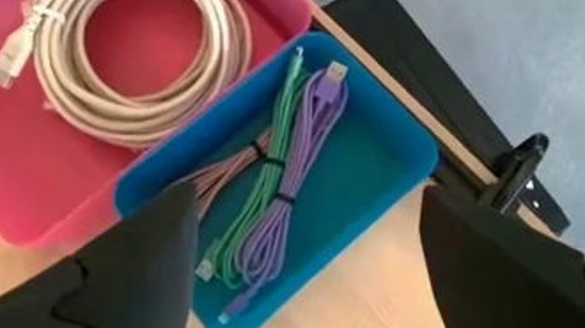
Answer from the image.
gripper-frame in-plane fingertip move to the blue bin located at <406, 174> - 8.9 centimeters right, 12.5 centimeters down
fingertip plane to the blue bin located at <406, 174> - 26.4 centimeters
